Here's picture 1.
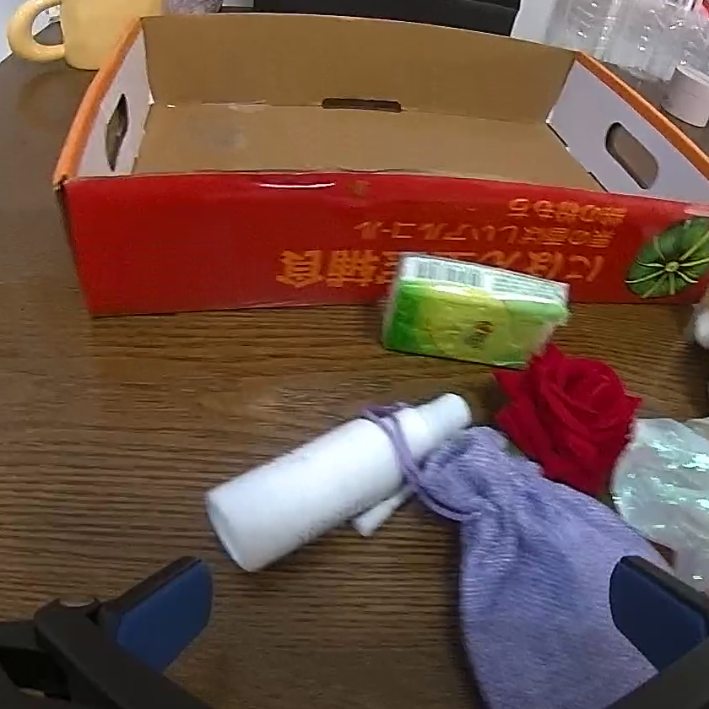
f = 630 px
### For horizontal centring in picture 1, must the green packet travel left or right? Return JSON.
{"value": "left"}

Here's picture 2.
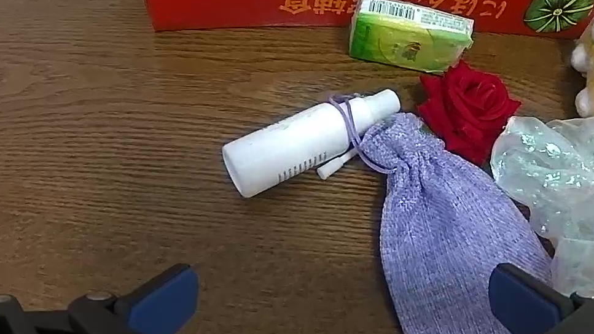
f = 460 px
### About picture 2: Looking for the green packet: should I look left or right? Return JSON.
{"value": "right"}

